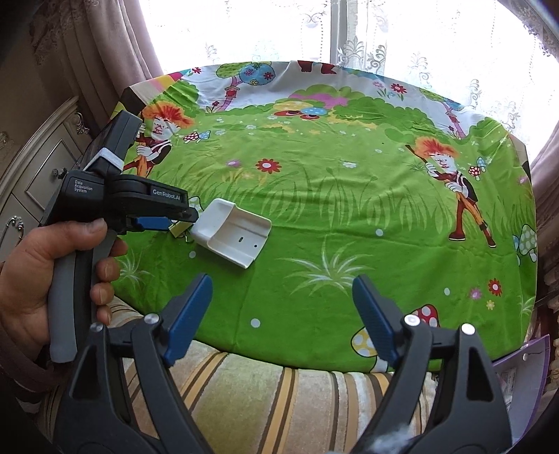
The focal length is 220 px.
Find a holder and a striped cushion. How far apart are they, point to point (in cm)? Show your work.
Holder: at (234, 238), depth ≈ 25.5 cm
Striped cushion: at (262, 394), depth ≈ 11.8 cm
Difference across the image ≈ 11.5 cm
Depth difference = 25.5 − 11.8 = 13.7 cm
Straight-line distance = √(difference across the image² + depth difference²) = √(11.5² + 13.7²) = 17.9 cm
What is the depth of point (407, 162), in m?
0.32
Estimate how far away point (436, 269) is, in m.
0.21
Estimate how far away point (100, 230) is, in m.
0.11
